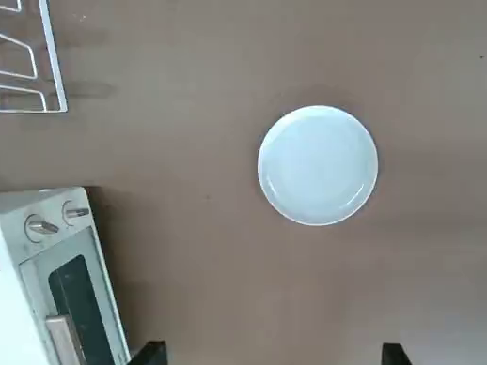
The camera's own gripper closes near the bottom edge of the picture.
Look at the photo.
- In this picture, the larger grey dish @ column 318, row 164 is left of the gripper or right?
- Right.
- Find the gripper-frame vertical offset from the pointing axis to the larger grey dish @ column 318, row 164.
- 10.0 centimeters up.
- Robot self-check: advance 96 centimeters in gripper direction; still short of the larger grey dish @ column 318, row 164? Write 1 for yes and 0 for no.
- 0
